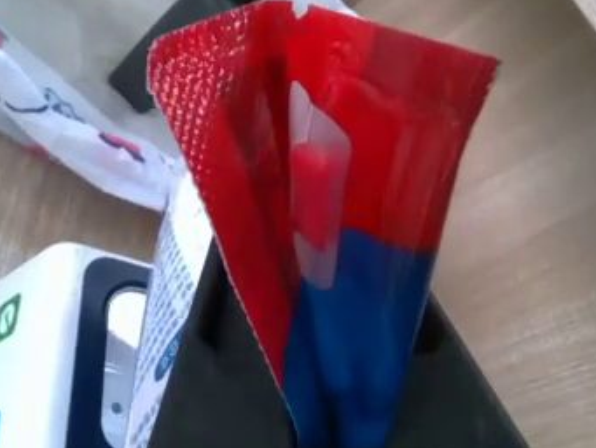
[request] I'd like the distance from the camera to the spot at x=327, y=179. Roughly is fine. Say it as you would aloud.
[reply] six centimetres
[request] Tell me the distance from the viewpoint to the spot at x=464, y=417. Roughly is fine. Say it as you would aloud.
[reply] seven centimetres
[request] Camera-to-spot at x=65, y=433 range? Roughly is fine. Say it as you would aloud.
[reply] seventeen centimetres
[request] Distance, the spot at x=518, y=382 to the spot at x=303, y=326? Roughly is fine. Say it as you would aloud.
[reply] thirty-nine centimetres
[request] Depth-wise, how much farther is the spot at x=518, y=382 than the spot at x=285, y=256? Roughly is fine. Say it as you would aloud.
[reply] thirty-five centimetres
